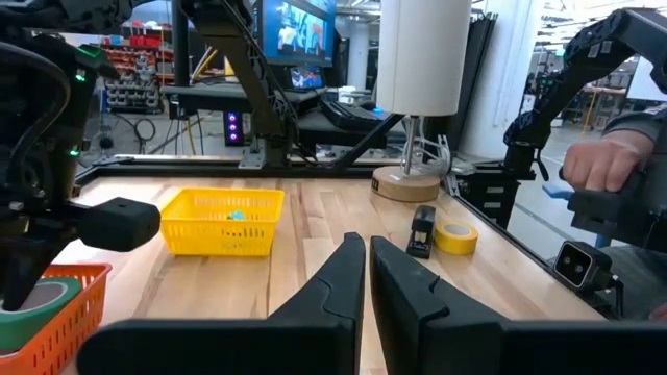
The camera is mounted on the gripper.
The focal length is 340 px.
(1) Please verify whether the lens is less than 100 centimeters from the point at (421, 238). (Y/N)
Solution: Y
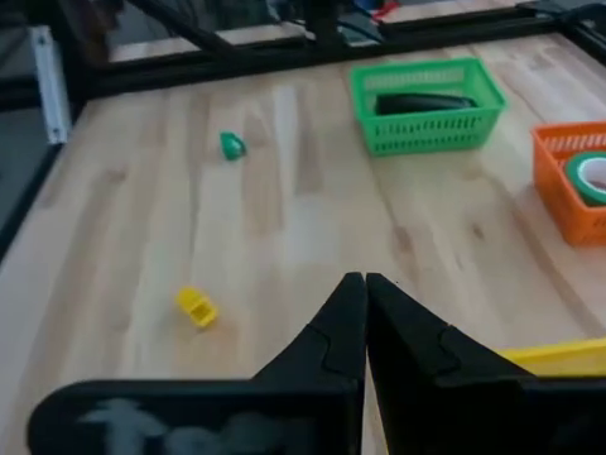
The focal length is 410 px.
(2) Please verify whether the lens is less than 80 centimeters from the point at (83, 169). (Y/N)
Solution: Y
